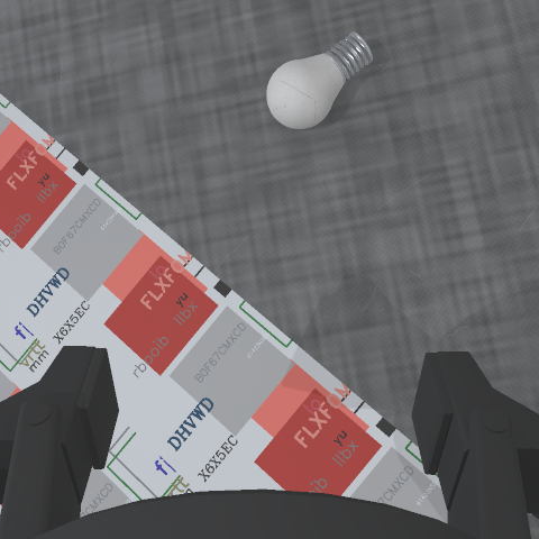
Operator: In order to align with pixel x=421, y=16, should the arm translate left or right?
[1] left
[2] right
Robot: 2
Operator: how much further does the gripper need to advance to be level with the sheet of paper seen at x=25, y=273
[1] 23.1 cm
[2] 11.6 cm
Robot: 2
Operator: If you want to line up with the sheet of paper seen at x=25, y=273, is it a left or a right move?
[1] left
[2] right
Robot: 1
